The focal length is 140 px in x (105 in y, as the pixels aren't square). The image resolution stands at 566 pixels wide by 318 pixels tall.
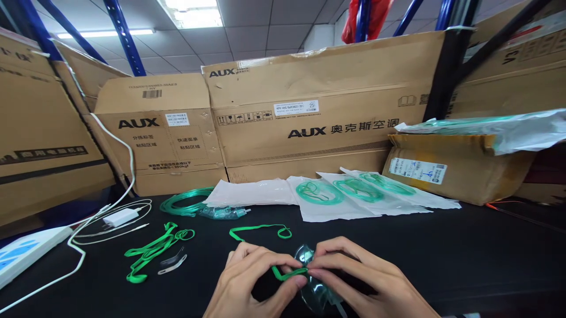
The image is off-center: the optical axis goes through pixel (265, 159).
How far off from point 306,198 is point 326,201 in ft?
0.176

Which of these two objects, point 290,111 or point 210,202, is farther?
point 290,111

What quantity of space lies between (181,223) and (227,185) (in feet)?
0.636

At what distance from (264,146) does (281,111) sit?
6.18 inches

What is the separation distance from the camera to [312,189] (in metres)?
0.440

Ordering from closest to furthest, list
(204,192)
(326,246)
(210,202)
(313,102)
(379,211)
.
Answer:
(326,246) < (379,211) < (210,202) < (313,102) < (204,192)

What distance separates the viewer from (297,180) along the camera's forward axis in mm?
512

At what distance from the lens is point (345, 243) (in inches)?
6.87

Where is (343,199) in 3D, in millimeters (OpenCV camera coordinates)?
(219, 147, 390)

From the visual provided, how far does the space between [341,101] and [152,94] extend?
60.6cm

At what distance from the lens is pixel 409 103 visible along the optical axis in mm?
456

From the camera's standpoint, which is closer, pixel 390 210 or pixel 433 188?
pixel 390 210

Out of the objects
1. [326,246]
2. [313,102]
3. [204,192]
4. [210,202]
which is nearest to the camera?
[326,246]

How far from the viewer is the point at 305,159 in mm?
500

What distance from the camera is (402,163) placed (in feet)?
1.476

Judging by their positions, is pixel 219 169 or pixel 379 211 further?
pixel 219 169

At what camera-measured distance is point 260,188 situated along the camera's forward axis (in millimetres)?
463

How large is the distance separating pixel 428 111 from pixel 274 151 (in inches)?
21.58

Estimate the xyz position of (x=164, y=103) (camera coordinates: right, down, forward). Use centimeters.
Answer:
(-31.7, -23.5, 43.9)

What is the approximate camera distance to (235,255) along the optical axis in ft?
0.634

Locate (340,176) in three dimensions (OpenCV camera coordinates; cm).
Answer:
(28.1, 8.5, 52.1)

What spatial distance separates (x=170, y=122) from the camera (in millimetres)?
448

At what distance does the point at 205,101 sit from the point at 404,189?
69.9 cm
